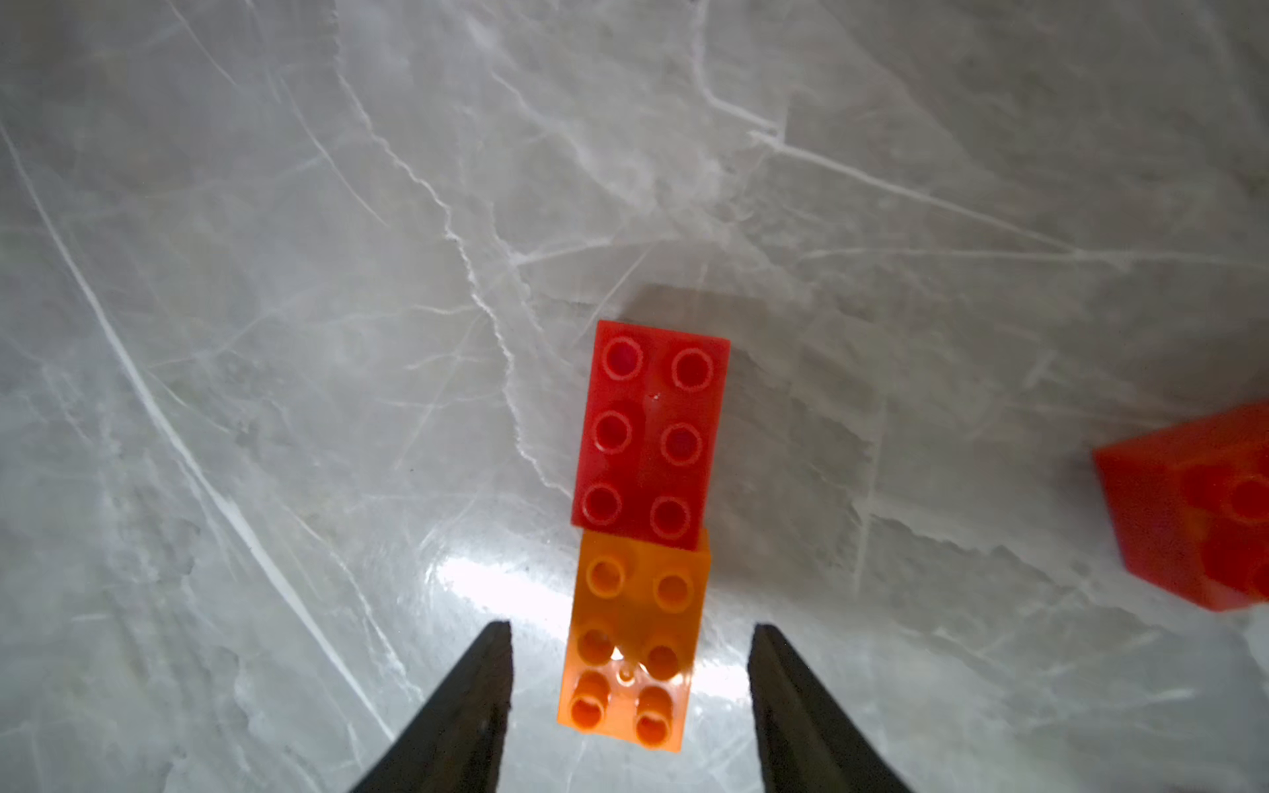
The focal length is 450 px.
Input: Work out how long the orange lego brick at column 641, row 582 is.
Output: 4.7 cm.
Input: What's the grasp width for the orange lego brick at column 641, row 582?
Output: 3.1 cm.
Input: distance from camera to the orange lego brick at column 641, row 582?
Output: 10.7 cm.
